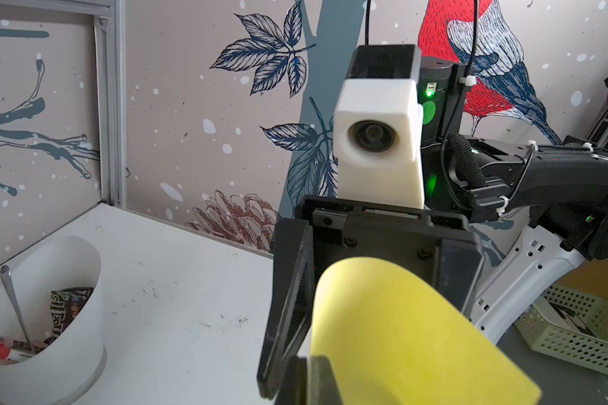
> Relative to the TCP, is the white container at pixel (x=34, y=387) off to the right?
nope
> what is distance of the white container at pixel (x=34, y=387) to the camera
Reply in plain English.
341 mm.
> What vertical jog, in the gripper's own frame, puts the fingertips in line with the white container at pixel (x=34, y=387)? Reply in plain English.
Should be 244 mm down.
